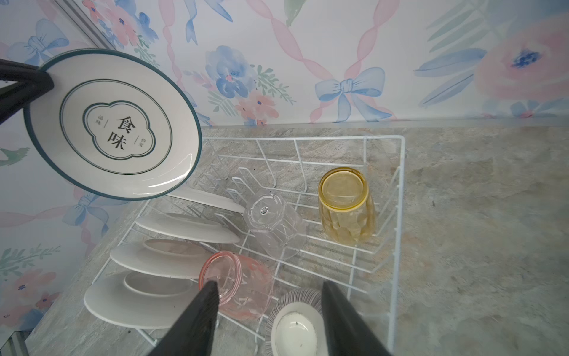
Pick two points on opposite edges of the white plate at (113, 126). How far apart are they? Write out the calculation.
True size ≈ 15.9 cm
Edges: (88, 190), (140, 60)
Apparent size = sqrt((140 - 88)^2 + (190 - 60)^2) = 140 px
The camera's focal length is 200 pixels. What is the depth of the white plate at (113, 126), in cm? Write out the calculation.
Distance = focal length * true size / apparent size = 200 * 15.9 / 140 = 22.7 cm
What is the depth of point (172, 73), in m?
0.625
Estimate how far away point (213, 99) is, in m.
0.640
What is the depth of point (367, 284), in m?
0.288
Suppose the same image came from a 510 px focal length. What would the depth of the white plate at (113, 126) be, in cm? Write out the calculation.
Distance = focal length * true size / apparent size = 510 * 15.9 / 140 = 57.9 cm
